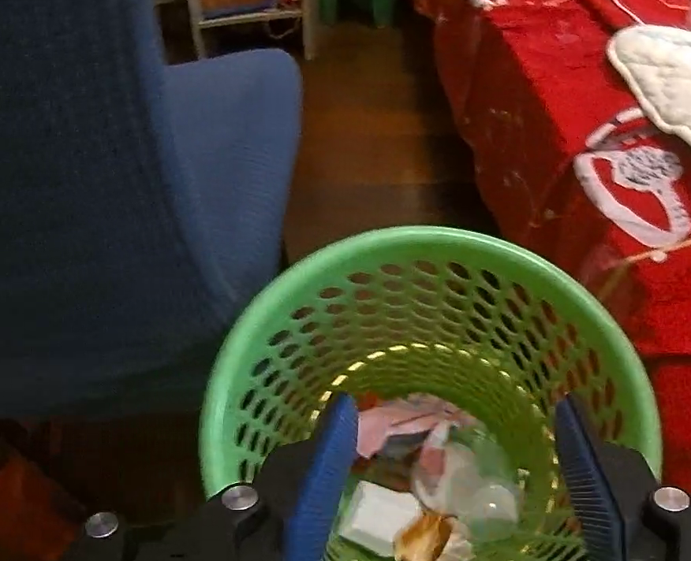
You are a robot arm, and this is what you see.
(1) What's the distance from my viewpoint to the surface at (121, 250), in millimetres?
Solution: 214 millimetres
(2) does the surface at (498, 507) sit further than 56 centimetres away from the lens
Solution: No
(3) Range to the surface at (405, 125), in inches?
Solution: 46.3 inches
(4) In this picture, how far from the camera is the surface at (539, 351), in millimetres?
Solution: 342 millimetres
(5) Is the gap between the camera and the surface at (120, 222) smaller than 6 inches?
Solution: No
